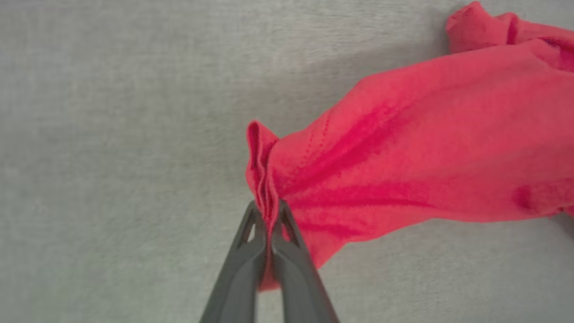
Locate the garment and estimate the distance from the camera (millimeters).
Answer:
(440, 137), 164 millimeters

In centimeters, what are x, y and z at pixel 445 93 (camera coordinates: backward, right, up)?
(-16.9, 9.9, 4.2)

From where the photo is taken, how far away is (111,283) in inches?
6.99

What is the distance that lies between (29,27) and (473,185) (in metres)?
0.33

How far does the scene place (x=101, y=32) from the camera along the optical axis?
0.561ft

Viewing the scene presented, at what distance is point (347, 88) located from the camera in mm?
201

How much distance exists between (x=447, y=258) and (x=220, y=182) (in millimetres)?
191

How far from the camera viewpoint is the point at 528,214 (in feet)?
0.69

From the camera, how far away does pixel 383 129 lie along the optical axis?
0.16 metres

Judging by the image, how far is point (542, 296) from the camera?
0.24 meters

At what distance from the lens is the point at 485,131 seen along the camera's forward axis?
0.556 feet

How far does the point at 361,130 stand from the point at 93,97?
0.17 m

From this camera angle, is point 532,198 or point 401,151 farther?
point 532,198

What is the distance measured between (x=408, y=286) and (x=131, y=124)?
242mm

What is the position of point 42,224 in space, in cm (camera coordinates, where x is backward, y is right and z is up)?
(-16.7, -16.8, -4.4)

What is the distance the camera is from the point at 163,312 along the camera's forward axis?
0.18 m

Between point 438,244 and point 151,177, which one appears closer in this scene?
point 151,177
